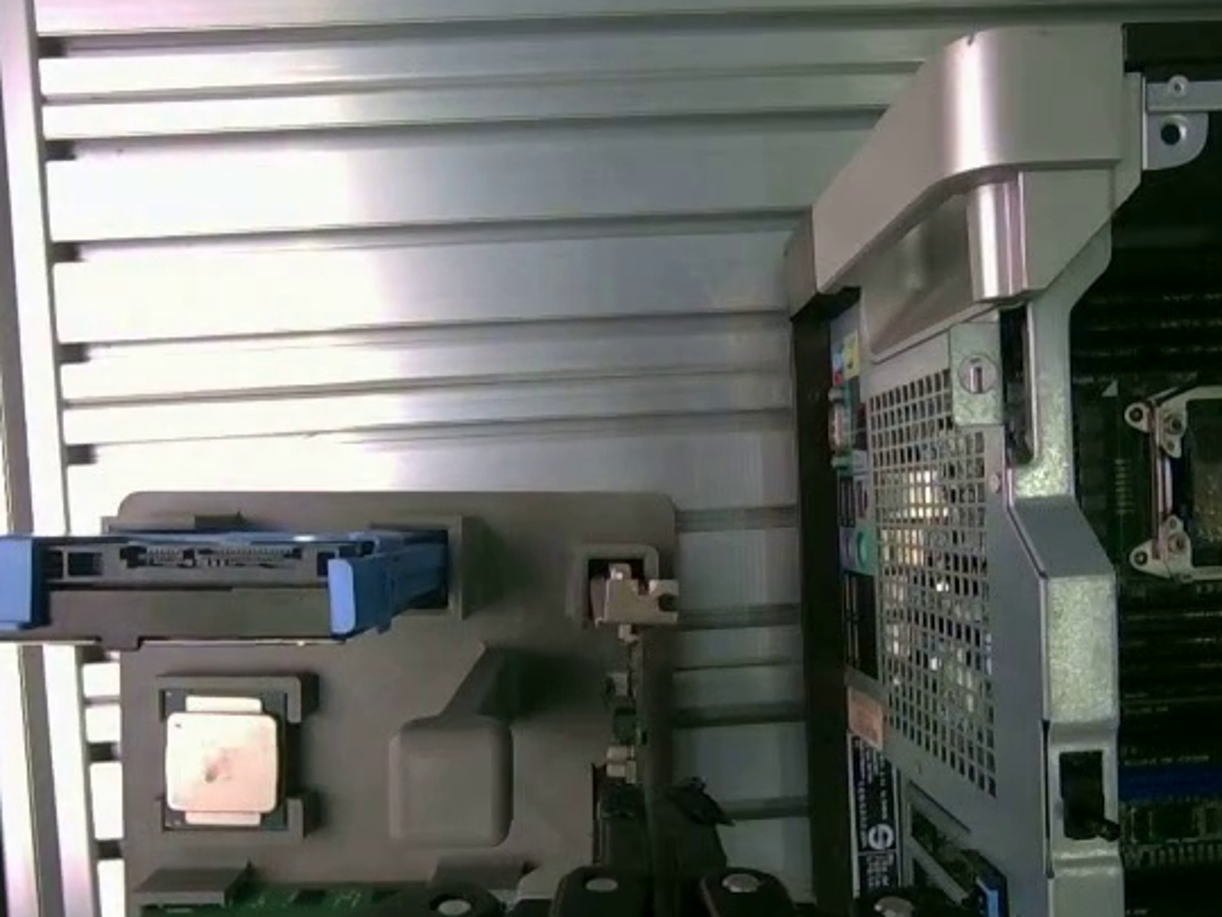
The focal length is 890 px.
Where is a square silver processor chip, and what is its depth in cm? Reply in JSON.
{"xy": [222, 755], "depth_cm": 33.6}
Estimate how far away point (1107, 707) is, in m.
0.195
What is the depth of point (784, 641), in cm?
36.4
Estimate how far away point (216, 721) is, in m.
0.336
